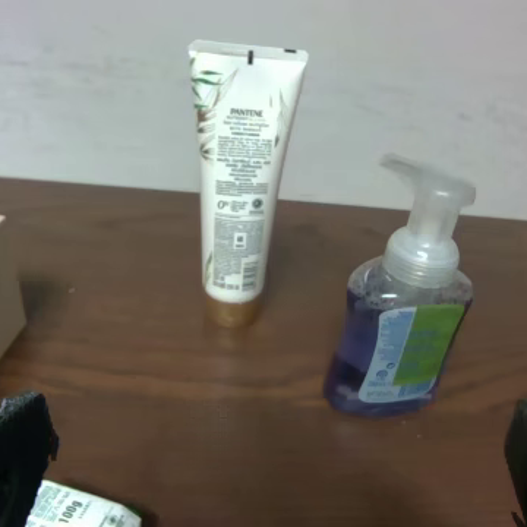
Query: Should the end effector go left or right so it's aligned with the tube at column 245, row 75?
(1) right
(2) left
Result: (2) left
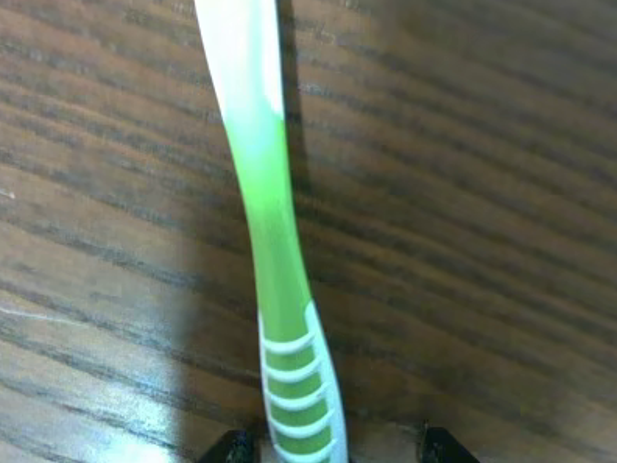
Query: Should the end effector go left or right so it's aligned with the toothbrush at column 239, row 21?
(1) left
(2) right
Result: (1) left
